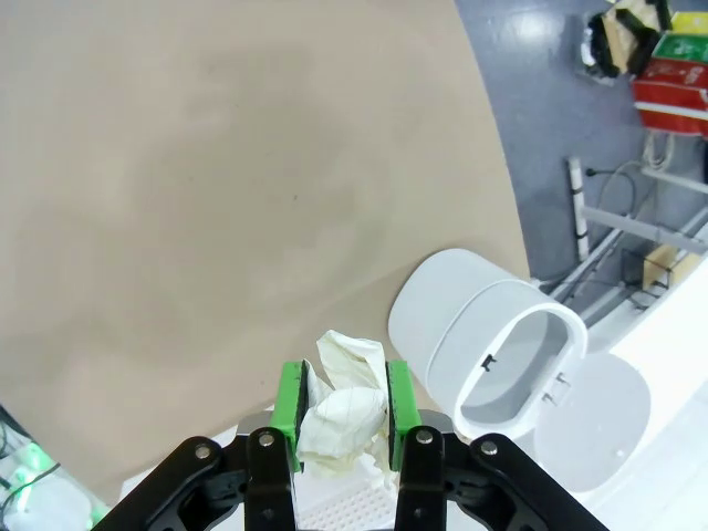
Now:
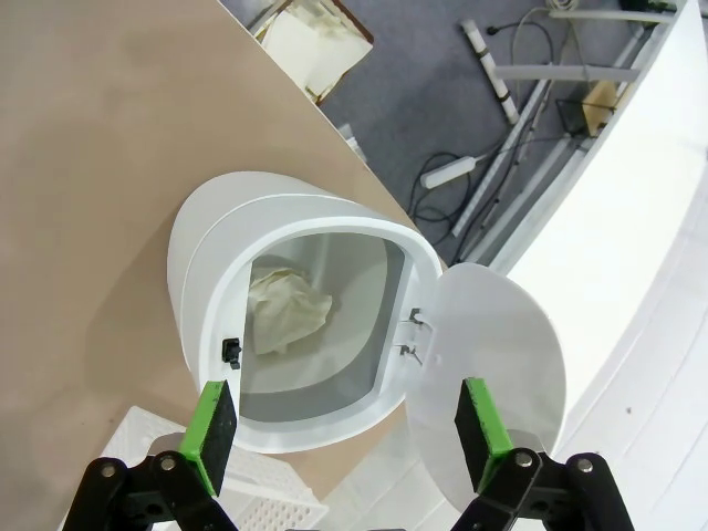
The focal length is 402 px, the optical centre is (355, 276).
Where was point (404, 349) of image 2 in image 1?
[546, 395]
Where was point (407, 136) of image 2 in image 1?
hidden
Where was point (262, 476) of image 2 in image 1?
[378, 470]
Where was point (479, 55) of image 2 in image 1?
[573, 192]
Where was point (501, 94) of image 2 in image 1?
[580, 232]
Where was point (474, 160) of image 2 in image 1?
[539, 283]
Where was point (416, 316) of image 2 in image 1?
[561, 377]
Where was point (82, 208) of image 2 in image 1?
[364, 228]
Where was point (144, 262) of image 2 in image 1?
[382, 284]
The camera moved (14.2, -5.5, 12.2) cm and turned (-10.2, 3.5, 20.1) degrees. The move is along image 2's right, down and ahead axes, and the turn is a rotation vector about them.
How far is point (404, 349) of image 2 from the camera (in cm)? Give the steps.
Match in image 1: (546, 395)
Lens distortion: too large to triangulate
Estimated depth ≈ 22.4 cm
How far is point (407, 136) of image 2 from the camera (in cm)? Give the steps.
Match in image 1: hidden, so can't triangulate
Estimated depth ≈ 137.2 cm
